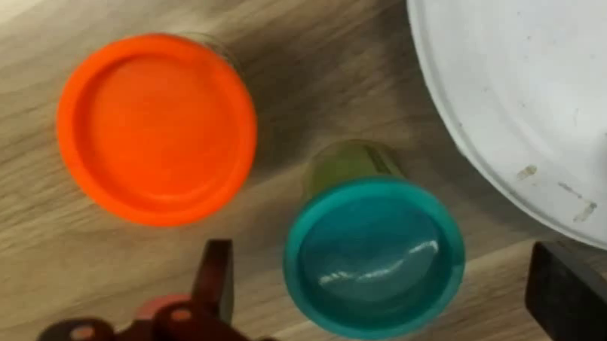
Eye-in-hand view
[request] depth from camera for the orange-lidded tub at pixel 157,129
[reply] Roughly 143 millimetres from the viewpoint.
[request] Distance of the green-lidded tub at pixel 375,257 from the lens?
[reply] Close to 159 millimetres.
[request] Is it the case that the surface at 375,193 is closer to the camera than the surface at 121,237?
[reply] yep
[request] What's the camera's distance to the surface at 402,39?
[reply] Maybe 186 millimetres.
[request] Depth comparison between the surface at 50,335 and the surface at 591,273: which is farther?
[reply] I'd go with the surface at 591,273.
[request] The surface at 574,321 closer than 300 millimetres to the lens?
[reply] yep
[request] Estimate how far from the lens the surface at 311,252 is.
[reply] Looks like 159 millimetres.
